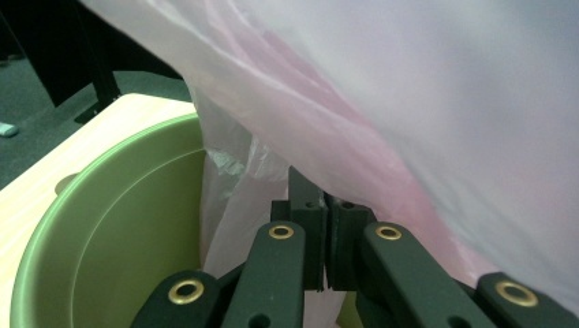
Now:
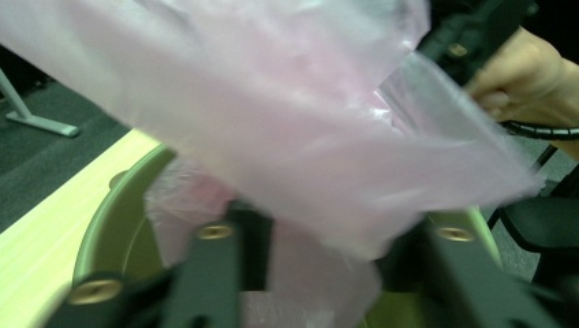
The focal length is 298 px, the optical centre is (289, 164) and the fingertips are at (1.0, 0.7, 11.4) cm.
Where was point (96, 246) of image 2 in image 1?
[40, 260]
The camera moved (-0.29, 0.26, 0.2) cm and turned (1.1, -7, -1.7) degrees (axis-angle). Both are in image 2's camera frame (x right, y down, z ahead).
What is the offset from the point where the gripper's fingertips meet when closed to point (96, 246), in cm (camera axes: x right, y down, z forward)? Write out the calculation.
Same point in image 1: (40, 260)
Lens distortion: small
Corrected for the turn = (40, 260) rotated by (-1.1, 7, 1.7) degrees = (93, 251)
Shift in y = 251 - 246 = 5 px, too small to triangulate
Depth ≈ 15.2 cm
Right of the camera ≈ -10.0 cm
Down from the camera ≈ 4.3 cm
Offset = (right, down, depth) - fingertips = (-10.0, 4.3, 15.2) - (1.0, 0.7, 11.4) = (-11.0, 3.6, 3.8) cm
Between the fingers? no
